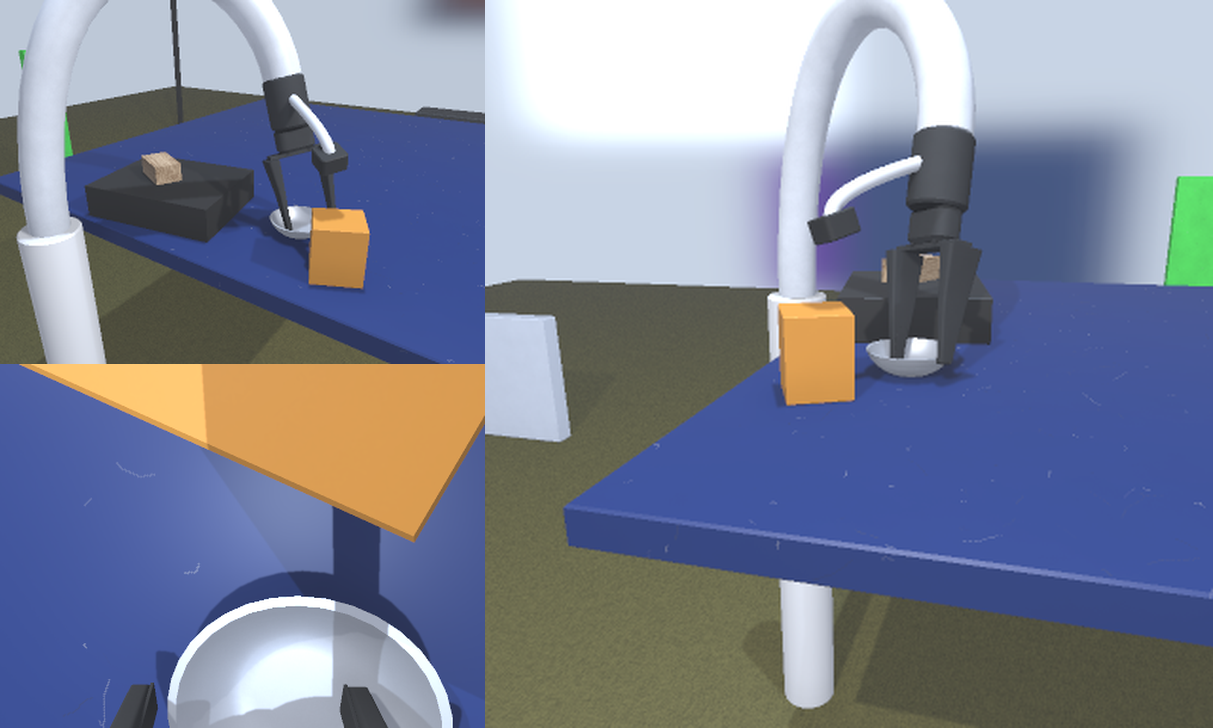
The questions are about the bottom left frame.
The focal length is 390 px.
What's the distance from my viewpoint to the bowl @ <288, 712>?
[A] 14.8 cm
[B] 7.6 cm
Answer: A
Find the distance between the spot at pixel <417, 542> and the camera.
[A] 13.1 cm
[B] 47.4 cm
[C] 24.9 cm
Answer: A
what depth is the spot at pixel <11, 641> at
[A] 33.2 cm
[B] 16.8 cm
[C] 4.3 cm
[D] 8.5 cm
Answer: B
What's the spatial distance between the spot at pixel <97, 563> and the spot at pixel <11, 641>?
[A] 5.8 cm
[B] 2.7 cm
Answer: A
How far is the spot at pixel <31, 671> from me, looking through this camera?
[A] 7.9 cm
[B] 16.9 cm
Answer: B
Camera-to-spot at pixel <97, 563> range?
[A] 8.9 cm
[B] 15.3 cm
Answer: B
